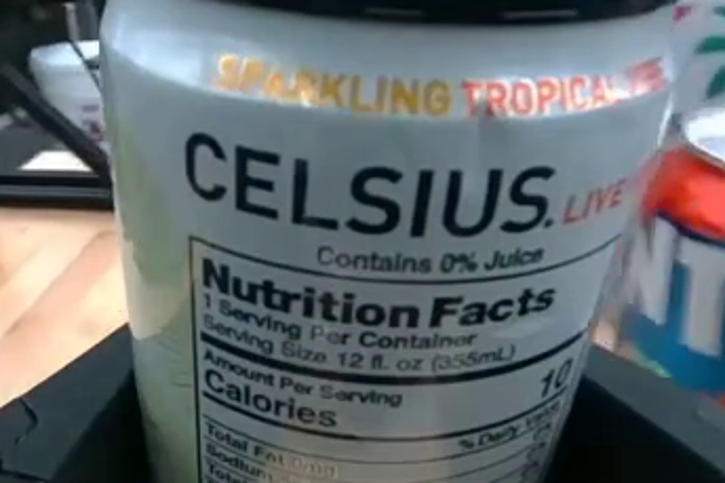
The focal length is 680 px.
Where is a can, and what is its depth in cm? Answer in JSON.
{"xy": [384, 68], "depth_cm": 5.2}
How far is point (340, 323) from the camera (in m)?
0.062
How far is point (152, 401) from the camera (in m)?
0.078
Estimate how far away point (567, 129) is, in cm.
5.6
